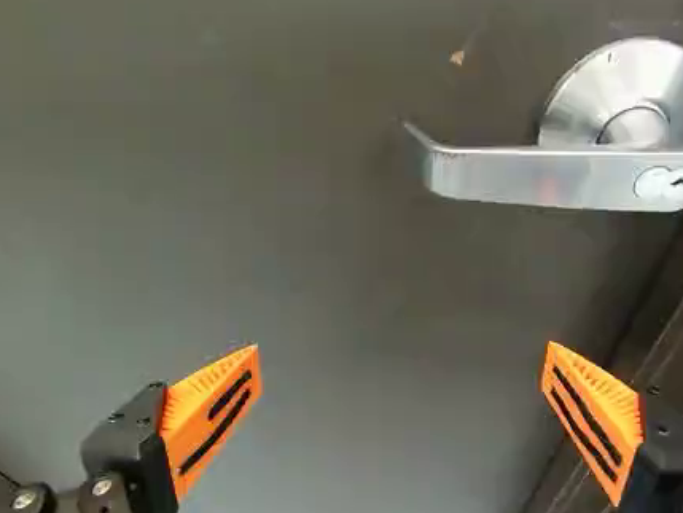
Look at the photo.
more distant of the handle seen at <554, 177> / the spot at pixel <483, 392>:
the spot at pixel <483, 392>
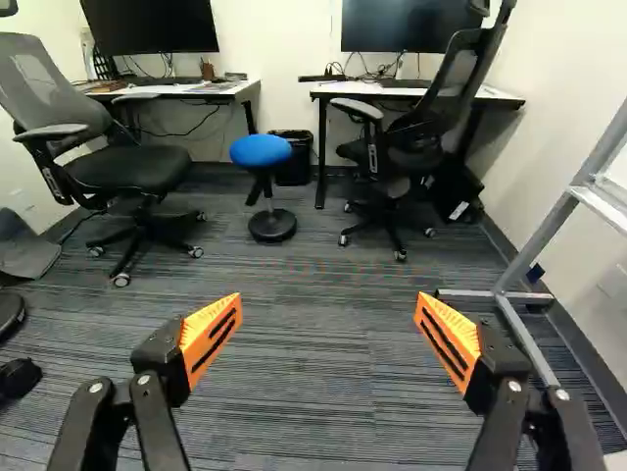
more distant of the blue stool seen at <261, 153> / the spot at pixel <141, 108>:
the spot at pixel <141, 108>
